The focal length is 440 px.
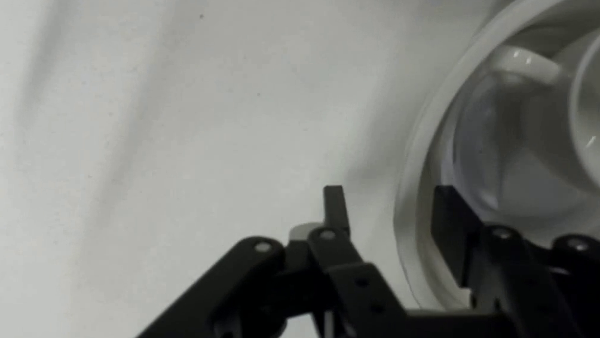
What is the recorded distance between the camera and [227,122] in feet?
0.60

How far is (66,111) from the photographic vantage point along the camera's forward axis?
0.17m

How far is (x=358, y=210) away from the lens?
0.21 m

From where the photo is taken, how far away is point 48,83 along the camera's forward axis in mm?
167

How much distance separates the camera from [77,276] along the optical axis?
0.20m

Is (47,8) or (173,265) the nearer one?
(47,8)

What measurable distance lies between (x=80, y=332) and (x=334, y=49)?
171 mm

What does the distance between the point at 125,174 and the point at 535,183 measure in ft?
0.59

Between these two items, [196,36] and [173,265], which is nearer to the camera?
[196,36]

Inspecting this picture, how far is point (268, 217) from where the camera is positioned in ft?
0.67

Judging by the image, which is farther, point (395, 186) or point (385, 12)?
point (395, 186)

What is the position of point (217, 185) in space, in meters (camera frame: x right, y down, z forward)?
(-0.036, 0.007, 0.193)

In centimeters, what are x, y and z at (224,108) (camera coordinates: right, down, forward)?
(-3.1, -2.5, 18.2)

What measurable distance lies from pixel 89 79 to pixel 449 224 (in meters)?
0.14

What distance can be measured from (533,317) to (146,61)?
0.15m

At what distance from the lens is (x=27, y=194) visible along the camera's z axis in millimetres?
180

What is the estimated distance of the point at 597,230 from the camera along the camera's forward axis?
8.34 inches

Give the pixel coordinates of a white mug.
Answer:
[551, 119]
